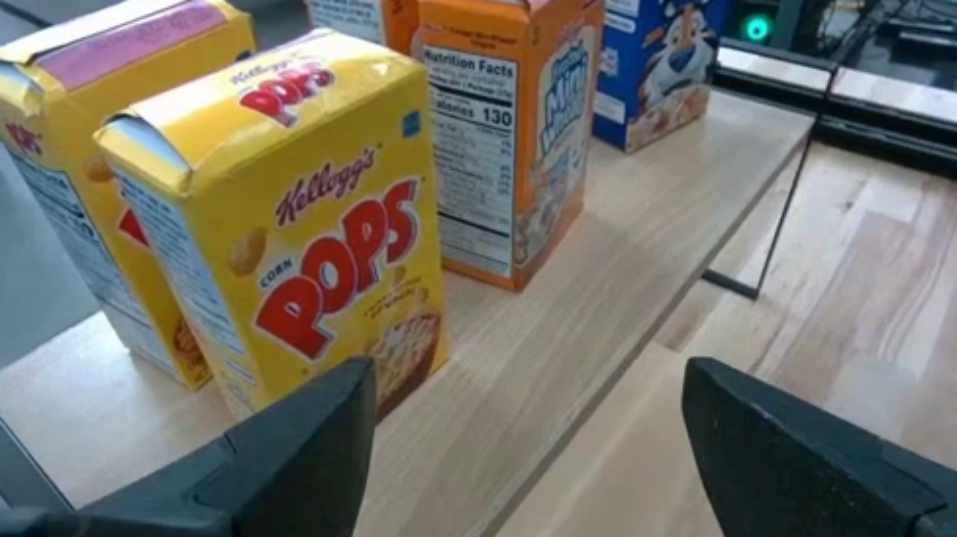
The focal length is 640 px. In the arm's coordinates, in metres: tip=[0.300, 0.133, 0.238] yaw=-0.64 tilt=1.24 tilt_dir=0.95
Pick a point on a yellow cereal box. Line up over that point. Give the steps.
Yellow cereal box: pixel (273, 163)
Spot straight below the gripper: below the picture
Gap right in the picture ≈ -0.057 m
Gap up in the picture ≈ 0.055 m
Picture right, in the arm's axes = (cos(yaw), sin(yaw)) = (cos(-0.64), sin(-0.64)) = (0.802, -0.597)
Picture up, in the arm's axes = (-sin(yaw), cos(yaw)) = (0.597, 0.802)
Move = gap right · picture right + gap up · picture up = -0.057 · (0.802, -0.597) + 0.055 · (0.597, 0.802) = (-0.013, 0.078) m
New position = tip + move = (0.300, 0.133) + (-0.013, 0.078) = (0.287, 0.211) m
Length of the move = √((-0.013)² + 0.078²) = 0.079 m
Lined up before the move (within 0.02 m)? 0.079 ≥ 0.02, so no
